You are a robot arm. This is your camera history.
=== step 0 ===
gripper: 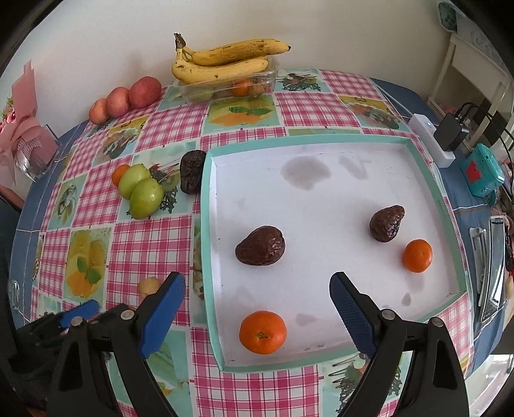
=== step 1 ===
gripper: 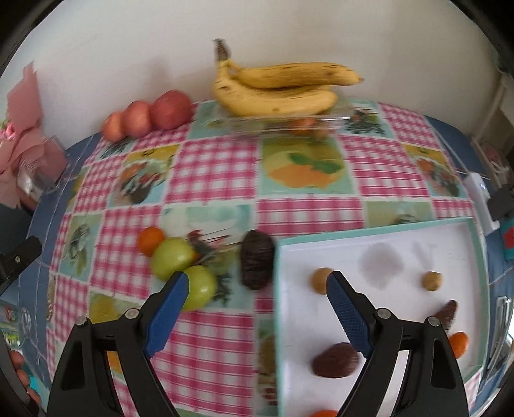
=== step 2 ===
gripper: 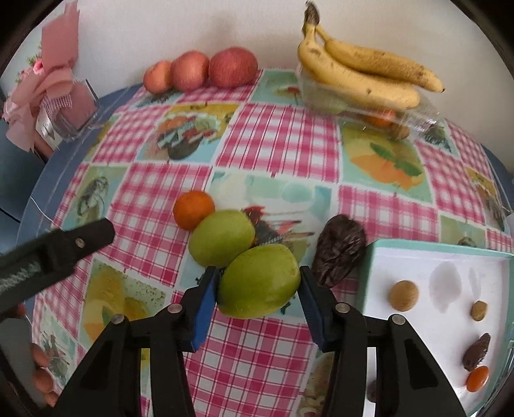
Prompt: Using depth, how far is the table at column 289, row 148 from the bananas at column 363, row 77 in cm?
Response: 12.3

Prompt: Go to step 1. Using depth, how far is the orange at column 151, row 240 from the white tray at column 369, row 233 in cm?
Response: 22.8

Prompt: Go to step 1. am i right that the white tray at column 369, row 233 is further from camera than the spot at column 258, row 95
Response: No.

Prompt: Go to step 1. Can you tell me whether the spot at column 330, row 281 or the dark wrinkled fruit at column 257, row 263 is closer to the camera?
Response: spot at column 330, row 281

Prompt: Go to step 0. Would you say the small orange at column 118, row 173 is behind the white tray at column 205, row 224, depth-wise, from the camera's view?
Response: Yes.

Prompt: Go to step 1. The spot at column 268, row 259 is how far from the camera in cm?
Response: 17.5

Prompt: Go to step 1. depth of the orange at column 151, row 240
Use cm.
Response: 19.2

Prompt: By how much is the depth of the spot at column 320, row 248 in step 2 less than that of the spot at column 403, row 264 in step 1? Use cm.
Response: 3.8

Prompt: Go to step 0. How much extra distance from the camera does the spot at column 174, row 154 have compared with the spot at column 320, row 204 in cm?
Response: 5.1

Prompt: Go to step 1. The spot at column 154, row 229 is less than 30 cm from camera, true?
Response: Yes.

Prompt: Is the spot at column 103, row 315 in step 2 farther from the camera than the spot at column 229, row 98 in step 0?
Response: No.

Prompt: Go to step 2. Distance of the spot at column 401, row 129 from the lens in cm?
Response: 17.5

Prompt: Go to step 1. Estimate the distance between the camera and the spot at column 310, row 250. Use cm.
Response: 19.1

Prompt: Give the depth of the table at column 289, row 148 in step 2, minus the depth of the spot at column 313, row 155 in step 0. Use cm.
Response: -4.6

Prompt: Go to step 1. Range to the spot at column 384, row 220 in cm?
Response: 19.4

